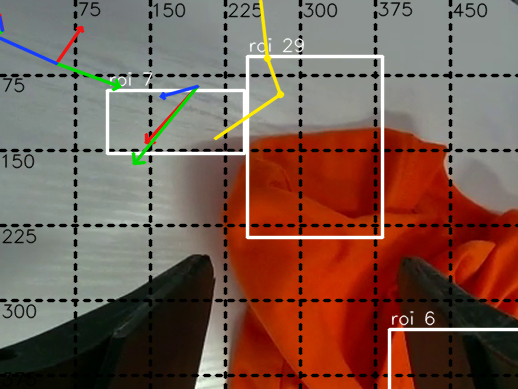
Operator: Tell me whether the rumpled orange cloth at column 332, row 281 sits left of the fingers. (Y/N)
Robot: N
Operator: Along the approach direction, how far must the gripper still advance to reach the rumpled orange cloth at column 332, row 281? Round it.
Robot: 3 centimeters from the fingertips.
